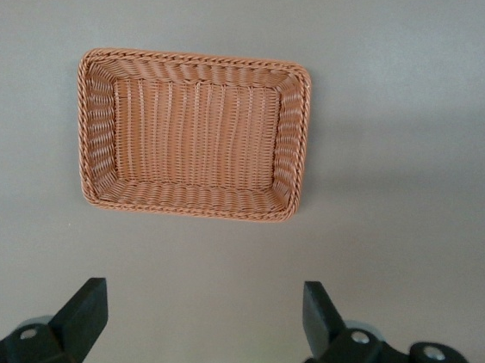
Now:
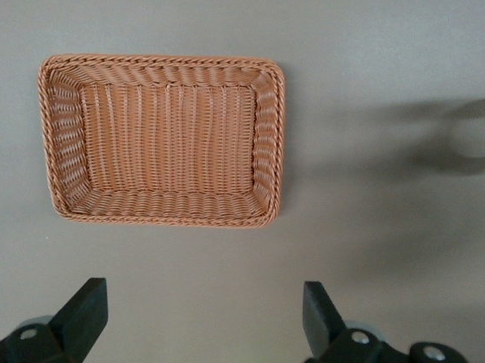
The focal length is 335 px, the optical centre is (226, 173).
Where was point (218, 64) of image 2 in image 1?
[249, 65]
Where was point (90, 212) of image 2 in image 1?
[116, 200]
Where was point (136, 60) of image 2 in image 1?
[173, 57]
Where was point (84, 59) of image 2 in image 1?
[124, 54]
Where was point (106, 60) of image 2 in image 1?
[144, 56]
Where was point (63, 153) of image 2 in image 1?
[95, 142]
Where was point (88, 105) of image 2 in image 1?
[120, 98]
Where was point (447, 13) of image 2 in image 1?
[463, 30]
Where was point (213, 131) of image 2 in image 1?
[237, 129]
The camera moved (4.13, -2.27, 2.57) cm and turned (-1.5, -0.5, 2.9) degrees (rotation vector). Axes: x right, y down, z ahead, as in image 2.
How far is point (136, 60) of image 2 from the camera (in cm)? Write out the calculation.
Same point in image 1: (173, 57)
Lens distortion: small
With the camera's turn undone = (173, 57) rotated by (1.5, 0.5, -2.9) degrees = (169, 50)
Disparity in x = 169 − 136 = 33 px
Pixels from centre = 169 − 226 = -57 px
Depth = (focal length × move right − pixels from centre × move ahead) / disparity = (335 × 4.13 − (-57) × 2.57) / 33 = (1383.55 − (-146.49)) / 33 = 1530.04 / 33 = 46.4 cm
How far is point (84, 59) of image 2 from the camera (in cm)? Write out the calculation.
Same point in image 1: (124, 54)
Lens distortion: small
With the camera's turn undone = (124, 54) rotated by (1.5, 0.5, -2.9) degrees = (120, 50)
Disparity in x = 120 − 84 = 36 px
Pixels from centre = 120 − 226 = -106 px
Depth = (focal length × move right − pixels from centre × move ahead) / disparity = (335 × 4.13 − (-106) × 2.57) / 36 = (1383.55 − (-272.42)) / 36 = 1655.97 / 36 = 46.0 cm
